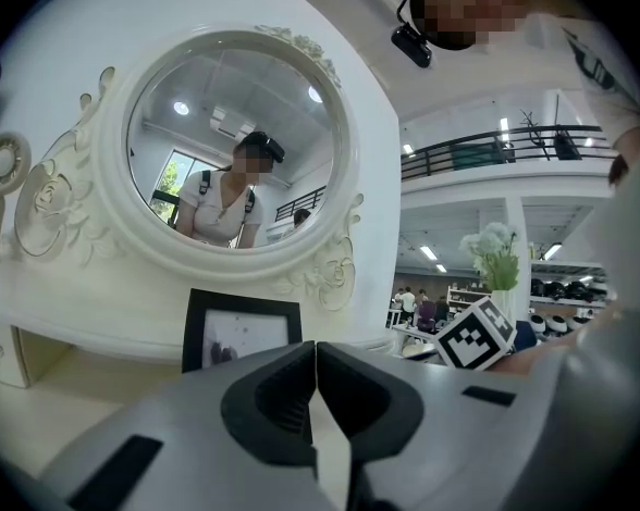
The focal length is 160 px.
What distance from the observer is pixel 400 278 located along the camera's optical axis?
514.3cm

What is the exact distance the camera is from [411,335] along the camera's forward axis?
210.7 cm

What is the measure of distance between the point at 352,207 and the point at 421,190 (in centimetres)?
262.7

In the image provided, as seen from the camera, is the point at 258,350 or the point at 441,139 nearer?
the point at 258,350

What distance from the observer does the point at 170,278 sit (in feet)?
0.550

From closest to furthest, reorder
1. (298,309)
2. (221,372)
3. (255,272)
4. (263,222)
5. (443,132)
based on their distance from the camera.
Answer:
(221,372)
(298,309)
(255,272)
(263,222)
(443,132)

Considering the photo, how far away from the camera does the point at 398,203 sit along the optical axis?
722mm

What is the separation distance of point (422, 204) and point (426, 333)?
194.0 centimetres

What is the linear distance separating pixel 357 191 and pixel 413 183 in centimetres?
265.4

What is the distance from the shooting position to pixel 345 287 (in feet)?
1.257

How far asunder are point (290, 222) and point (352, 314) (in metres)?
0.291

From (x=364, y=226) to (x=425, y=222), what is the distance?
3110 mm

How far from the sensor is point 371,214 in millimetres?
516

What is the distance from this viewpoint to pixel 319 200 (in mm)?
368

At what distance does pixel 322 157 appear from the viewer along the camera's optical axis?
0.402 meters

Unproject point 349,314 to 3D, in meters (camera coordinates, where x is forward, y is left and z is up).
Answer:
(0.415, -0.079, -0.156)

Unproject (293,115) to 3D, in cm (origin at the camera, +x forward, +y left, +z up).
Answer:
(34.8, 6.6, 36.3)

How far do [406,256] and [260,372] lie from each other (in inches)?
209.31

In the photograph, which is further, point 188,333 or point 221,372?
point 188,333

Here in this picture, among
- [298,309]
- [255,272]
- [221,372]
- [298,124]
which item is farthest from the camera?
[298,124]

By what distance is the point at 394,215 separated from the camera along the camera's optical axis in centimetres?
66.9

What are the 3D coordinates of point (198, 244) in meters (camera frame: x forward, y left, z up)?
(0.190, 0.163, 0.016)

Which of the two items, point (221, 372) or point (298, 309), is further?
point (298, 309)
